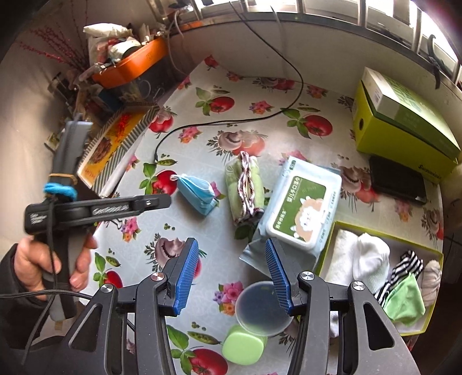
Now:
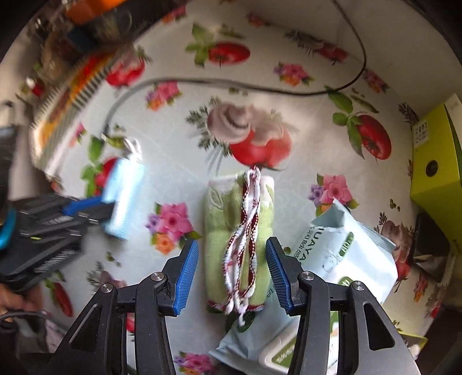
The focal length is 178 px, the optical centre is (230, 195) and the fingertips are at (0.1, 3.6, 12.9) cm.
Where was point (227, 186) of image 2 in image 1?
[233, 161]
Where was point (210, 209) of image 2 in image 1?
[227, 174]
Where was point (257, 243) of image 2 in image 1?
[251, 178]
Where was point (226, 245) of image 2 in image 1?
[237, 185]
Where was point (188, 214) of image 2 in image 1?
[216, 186]
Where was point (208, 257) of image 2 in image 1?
[230, 196]
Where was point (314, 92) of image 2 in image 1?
[274, 114]
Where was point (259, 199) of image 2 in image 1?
[248, 161]
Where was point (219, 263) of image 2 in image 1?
[236, 195]
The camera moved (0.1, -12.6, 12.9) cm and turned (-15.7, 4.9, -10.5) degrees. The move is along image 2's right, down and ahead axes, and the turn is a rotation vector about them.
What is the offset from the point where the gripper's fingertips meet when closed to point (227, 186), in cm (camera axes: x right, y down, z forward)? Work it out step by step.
In image 1: (233, 161)
Lens distortion: small
Without the rotation = (233, 161) rotated by (15.7, -4.9, 10.5) degrees = (229, 106)
Disparity in y = 106 - 186 = -80 px
Pixels from centre = 106 - 195 = -89 px
Depth = (focal length * move down - pixels from centre * move ahead) / disparity = (178 * (-12.6) - (-89) * 12.9) / (-80) = (-2242.8 - (-1148.1)) / (-80) = -1094.7 / (-80) = 13.7 cm
Right of the camera = (x - centre x) * depth / focal length = (227 - 230) * 13.7 / 178 = -0.2 cm
Down from the camera = (y - centre y) * depth / focal length = (186 - 195) * 13.7 / 178 = -0.7 cm
From the fingertips = (right, down, depth) - fingertips = (-0.2, -0.7, 13.7) - (0.1, 3.6, 12.9) = (-0.3, -4.3, 0.8) cm
Between the fingers? no
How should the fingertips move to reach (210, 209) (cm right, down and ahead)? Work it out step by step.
In image 1: (227, 174)
Lens distortion: small
Without the rotation = (227, 174) rotated by (15.7, -4.9, 10.5) degrees = (220, 120)
Disparity in y = 120 - 209 = -89 px
Pixels from centre = 120 - 195 = -75 px
Depth = (focal length * move down - pixels from centre * move ahead) / disparity = (178 * (-12.6) - (-75) * 12.9) / (-89) = (-2242.8 - (-967.5)) / (-89) = -1275.3 / (-89) = 14.3 cm
Right of the camera = (x - centre x) * depth / focal length = (210 - 230) * 14.3 / 178 = -1.6 cm
Down from the camera = (y - centre y) * depth / focal length = (209 - 195) * 14.3 / 178 = 1.1 cm
From the fingertips = (right, down, depth) - fingertips = (-1.6, 1.1, 14.3) - (0.1, 3.6, 12.9) = (-1.7, -2.5, 1.4) cm
Between the fingers? no
